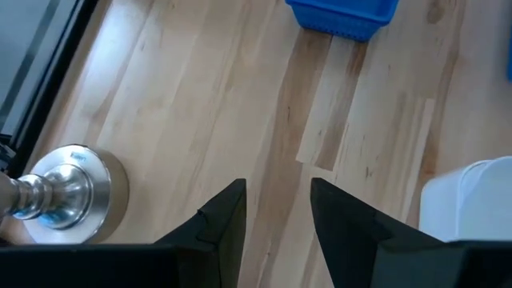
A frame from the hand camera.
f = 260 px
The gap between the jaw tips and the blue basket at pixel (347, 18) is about 24 centimeters.
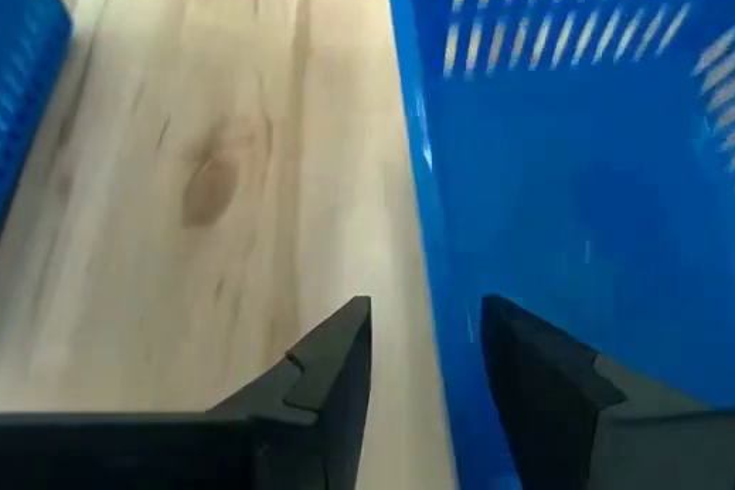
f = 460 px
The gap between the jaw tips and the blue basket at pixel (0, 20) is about 16 centimeters.
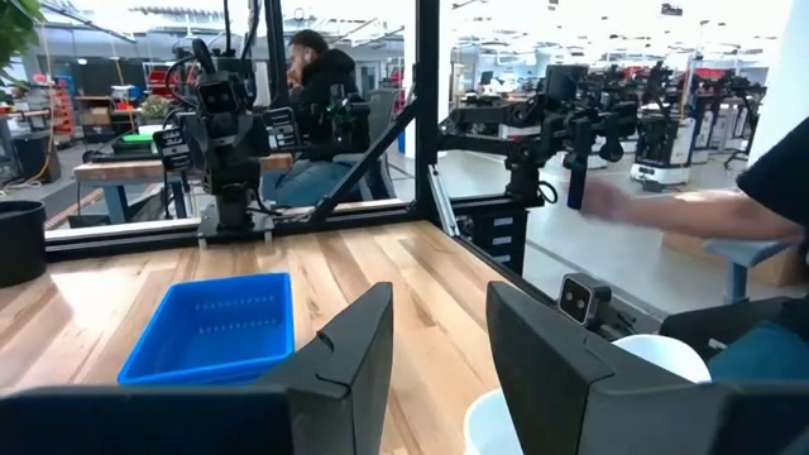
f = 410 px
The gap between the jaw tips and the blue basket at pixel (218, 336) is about 37 centimeters.
